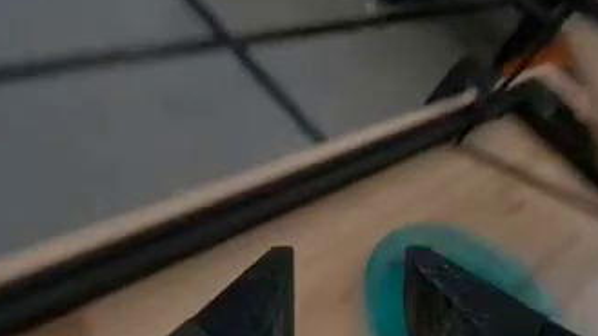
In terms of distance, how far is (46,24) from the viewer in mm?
1710

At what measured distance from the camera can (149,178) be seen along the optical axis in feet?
4.818

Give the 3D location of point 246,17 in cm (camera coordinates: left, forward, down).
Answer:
(19.3, 218.1, -55.5)

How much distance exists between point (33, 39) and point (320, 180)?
149.3 cm

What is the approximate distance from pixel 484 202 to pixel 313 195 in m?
0.170

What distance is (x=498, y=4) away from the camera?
3331mm

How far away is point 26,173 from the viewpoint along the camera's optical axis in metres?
1.328

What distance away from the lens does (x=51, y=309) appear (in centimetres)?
27.7

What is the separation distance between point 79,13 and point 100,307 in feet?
5.597

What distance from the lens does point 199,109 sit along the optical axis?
67.79 inches

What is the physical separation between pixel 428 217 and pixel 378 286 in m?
0.097

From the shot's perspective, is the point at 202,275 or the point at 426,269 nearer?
the point at 426,269

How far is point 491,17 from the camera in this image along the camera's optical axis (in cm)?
315.4

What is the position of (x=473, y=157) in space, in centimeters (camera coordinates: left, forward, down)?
(-15.9, 53.6, -1.0)

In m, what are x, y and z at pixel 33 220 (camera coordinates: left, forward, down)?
(0.564, 1.253, 0.113)

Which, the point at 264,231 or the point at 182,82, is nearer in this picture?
the point at 264,231

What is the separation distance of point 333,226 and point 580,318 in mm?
206

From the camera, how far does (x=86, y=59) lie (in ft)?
5.504

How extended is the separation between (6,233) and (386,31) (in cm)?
182.0

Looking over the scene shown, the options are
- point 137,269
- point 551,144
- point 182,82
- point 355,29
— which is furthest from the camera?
point 355,29

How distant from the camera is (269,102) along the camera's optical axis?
1.887 meters

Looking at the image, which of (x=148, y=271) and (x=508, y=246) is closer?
(x=148, y=271)

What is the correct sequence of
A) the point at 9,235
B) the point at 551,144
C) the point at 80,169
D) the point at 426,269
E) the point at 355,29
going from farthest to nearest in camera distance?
the point at 355,29
the point at 80,169
the point at 9,235
the point at 551,144
the point at 426,269
